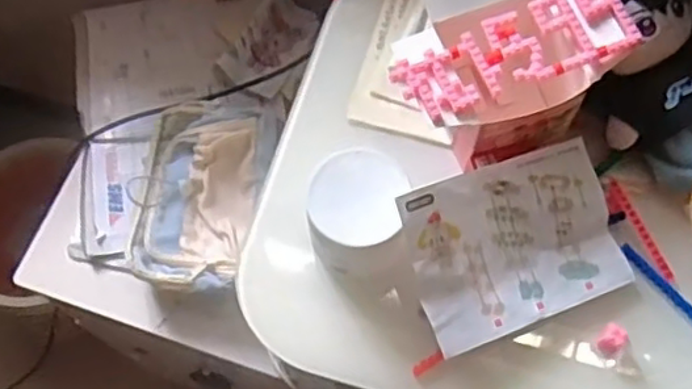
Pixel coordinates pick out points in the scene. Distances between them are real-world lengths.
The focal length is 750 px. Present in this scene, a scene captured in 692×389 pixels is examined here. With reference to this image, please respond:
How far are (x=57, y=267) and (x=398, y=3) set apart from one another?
17.02 inches

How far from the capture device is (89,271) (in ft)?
2.56

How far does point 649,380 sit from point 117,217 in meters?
0.54

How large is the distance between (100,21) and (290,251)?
1.492 ft

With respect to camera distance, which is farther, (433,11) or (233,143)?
(233,143)

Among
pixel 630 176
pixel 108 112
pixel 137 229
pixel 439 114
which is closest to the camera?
pixel 439 114

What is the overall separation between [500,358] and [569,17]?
0.26 metres

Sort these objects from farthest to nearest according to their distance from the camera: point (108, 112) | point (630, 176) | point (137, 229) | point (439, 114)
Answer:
point (108, 112)
point (137, 229)
point (630, 176)
point (439, 114)

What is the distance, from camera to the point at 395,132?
0.64m

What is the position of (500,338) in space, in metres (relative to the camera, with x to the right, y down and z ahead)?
(0.113, 0.105, 0.546)

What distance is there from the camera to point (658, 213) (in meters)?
0.60

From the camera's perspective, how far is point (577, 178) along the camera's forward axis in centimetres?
57.4

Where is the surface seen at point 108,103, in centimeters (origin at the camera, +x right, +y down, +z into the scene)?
(-26.4, -10.1, 84.6)

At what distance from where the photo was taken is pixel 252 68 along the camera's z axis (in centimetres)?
85.9

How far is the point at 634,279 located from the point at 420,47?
24.2cm

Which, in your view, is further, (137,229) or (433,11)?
(137,229)

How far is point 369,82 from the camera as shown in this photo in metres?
0.66

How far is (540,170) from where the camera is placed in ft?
1.86

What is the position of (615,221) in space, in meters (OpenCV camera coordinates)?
(0.213, 0.021, 0.592)

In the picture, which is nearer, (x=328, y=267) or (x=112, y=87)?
(x=328, y=267)

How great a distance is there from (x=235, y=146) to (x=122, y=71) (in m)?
0.19

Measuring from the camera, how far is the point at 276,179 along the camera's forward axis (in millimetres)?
619

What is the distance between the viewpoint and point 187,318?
765mm
